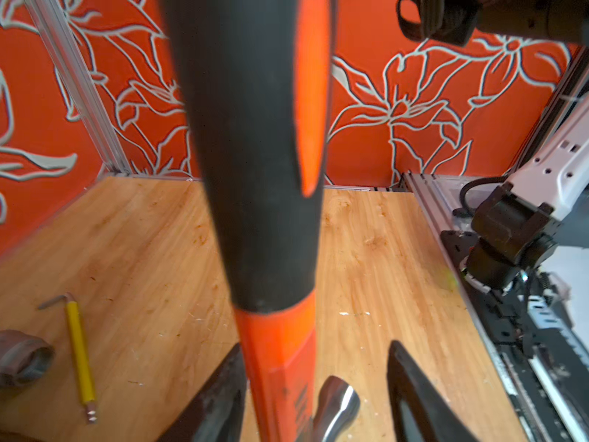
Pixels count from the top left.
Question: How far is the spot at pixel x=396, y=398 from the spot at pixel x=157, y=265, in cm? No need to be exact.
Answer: 42 centimeters.

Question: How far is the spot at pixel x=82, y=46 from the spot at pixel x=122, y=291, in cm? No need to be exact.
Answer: 47 centimeters.

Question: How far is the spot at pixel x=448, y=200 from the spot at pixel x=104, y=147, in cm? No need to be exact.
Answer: 82 centimeters.

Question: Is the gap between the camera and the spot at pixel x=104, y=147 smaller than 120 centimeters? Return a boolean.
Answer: True

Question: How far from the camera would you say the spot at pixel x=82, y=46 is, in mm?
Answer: 522 millimeters.

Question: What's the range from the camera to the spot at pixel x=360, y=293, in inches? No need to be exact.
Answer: 14 inches.

